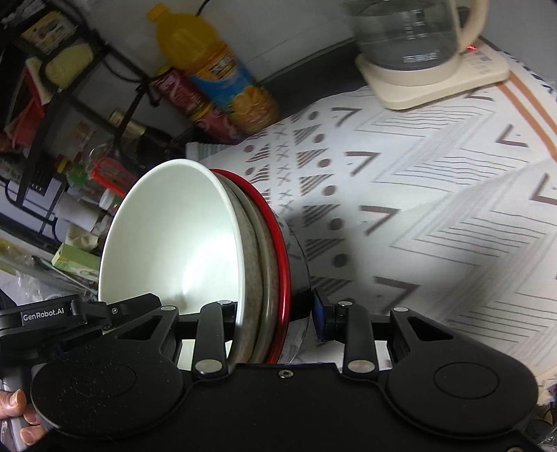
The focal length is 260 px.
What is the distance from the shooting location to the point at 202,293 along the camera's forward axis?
0.181 meters

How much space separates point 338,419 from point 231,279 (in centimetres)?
13.9

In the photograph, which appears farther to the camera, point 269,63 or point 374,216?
point 269,63

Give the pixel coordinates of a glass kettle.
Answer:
(407, 31)

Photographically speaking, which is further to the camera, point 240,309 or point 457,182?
point 457,182

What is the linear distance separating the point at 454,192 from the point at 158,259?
27.9cm

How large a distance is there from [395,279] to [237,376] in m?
0.206

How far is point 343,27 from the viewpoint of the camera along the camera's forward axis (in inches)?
13.01

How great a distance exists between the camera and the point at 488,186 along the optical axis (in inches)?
7.93

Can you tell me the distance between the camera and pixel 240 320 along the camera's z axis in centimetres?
9.1

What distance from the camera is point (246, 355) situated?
93 mm

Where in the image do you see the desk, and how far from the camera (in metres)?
[452,216], 0.214 metres

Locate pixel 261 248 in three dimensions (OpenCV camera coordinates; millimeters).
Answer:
(-10, 9, 111)

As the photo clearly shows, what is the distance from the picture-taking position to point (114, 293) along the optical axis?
0.536 ft

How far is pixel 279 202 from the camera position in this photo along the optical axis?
0.336 meters

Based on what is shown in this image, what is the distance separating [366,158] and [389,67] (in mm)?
125

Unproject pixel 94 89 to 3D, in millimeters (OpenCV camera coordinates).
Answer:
(-369, -269, 344)

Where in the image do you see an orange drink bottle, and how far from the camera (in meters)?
[216, 76], 0.314 meters

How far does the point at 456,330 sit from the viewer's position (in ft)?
0.582

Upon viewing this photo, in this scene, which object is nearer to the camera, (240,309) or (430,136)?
(240,309)
